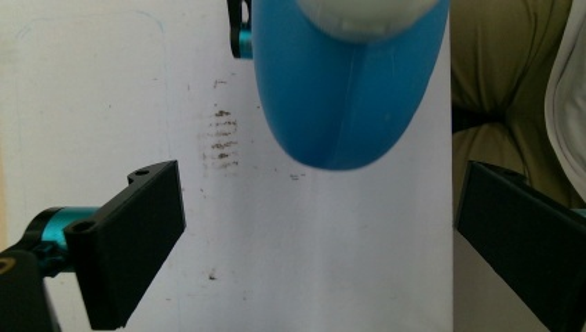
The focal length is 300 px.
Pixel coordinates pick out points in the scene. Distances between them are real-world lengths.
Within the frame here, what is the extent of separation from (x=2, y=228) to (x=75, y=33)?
0.245 metres

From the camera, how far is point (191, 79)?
325 millimetres

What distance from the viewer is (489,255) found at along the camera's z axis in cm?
8.8

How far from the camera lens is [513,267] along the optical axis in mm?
79

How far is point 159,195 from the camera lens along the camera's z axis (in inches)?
3.44

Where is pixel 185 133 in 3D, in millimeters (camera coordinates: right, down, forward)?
(-117, -36, 327)

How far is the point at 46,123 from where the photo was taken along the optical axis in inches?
13.41

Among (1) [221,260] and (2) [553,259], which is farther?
(1) [221,260]

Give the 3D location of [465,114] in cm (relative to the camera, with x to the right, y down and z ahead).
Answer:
(28.8, -8.7, 50.1)

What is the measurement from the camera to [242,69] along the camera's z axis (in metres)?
0.320

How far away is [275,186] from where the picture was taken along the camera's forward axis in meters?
0.321

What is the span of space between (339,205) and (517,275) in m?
0.240

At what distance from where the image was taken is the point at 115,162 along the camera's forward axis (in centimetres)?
33.5

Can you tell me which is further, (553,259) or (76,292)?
(76,292)

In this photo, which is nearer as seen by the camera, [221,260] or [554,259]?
[554,259]

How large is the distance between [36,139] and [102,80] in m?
0.105

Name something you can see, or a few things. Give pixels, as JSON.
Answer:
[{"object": "bottle", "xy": [346, 89]}]

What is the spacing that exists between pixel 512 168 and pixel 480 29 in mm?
193
